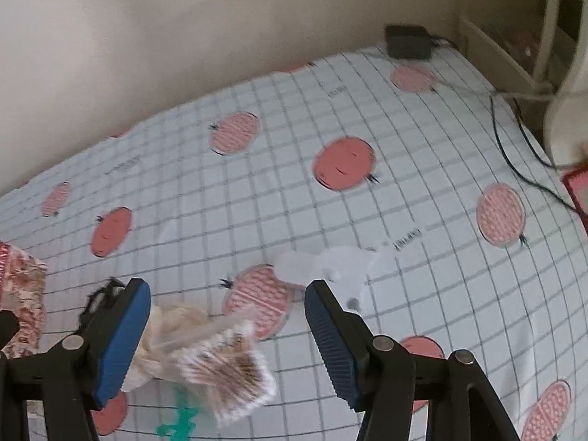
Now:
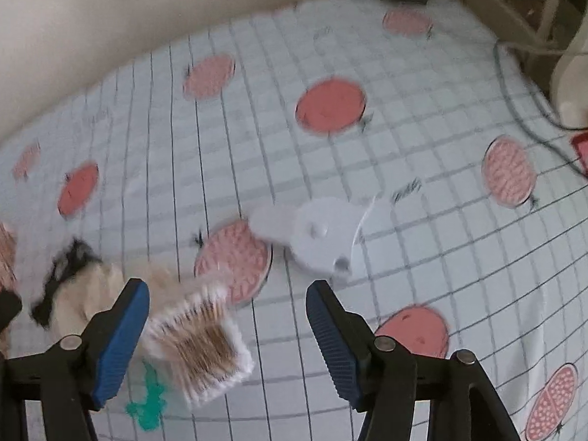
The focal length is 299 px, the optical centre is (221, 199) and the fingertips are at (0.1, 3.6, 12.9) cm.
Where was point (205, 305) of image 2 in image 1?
[236, 338]
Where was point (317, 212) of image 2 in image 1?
[331, 259]
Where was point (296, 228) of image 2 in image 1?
[313, 273]
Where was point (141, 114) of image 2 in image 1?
[171, 165]
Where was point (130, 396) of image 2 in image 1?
[160, 418]
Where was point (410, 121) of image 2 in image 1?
[414, 175]
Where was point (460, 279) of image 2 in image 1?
[455, 312]
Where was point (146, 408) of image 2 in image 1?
[177, 428]
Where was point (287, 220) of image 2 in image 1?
[306, 266]
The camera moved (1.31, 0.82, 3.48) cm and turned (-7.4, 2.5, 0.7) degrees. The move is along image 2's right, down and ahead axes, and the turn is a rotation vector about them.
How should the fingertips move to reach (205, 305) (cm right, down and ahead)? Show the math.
In image 1: (236, 338)
Lens distortion: too large to triangulate
Depth: about 19.0 cm
Right of the camera: about -1.0 cm
Down from the camera: about 7.0 cm
From the fingertips = (right, down, depth) - fingertips = (-1.0, 7.0, 19.0) - (0.1, 3.6, 12.9) = (-1.1, 3.4, 6.1) cm
Would closing now pinch that exact spot? no
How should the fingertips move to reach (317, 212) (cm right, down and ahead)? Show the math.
In image 1: (331, 259)
Lens distortion: small
With the camera's turn undone = (331, 259) rotated by (7.4, -2.5, -0.7) degrees = (315, 218)
Disparity in y = 218 - 212 = 6 px, too small to triangulate
Depth: about 20.2 cm
Right of the camera: about 6.7 cm
Down from the camera: about 1.0 cm
From the fingertips = (right, down, depth) - fingertips = (6.7, 1.0, 20.2) - (0.1, 3.6, 12.9) = (6.6, -2.6, 7.3) cm
Would closing now pinch that exact spot? no
